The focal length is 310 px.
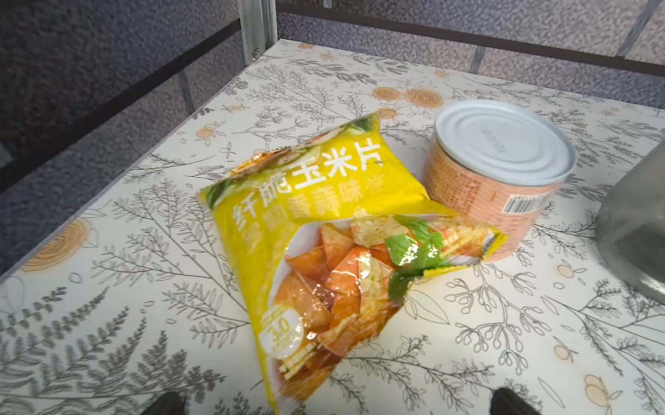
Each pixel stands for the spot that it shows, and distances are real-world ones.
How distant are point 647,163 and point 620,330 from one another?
0.299ft

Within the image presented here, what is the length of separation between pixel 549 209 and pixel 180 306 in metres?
0.25

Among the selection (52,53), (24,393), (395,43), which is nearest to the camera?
(24,393)

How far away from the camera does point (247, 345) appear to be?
14.9 cm

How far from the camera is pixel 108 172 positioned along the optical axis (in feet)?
0.94

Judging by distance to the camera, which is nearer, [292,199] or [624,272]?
[292,199]

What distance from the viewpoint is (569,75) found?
397 millimetres

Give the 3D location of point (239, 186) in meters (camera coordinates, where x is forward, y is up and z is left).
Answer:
(0.172, 0.010, 0.051)

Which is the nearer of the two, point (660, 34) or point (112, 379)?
point (112, 379)

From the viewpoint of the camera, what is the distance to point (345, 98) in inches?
12.84

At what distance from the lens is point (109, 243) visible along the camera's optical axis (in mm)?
186

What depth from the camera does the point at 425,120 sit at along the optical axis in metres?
0.30

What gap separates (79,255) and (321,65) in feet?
0.98

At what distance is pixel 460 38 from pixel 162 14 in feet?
1.11

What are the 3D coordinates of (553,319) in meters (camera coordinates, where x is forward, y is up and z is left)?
(0.168, -0.058, -0.121)

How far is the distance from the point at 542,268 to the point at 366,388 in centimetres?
13.3

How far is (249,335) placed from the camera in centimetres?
15.2

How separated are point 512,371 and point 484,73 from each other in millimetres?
380

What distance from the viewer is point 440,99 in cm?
33.5

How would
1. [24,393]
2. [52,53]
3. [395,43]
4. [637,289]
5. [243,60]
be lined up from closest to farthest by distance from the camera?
[24,393] → [637,289] → [52,53] → [395,43] → [243,60]

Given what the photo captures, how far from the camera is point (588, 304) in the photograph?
0.18 meters

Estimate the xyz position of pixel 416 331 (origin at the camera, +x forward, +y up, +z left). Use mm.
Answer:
(159, -60, -44)
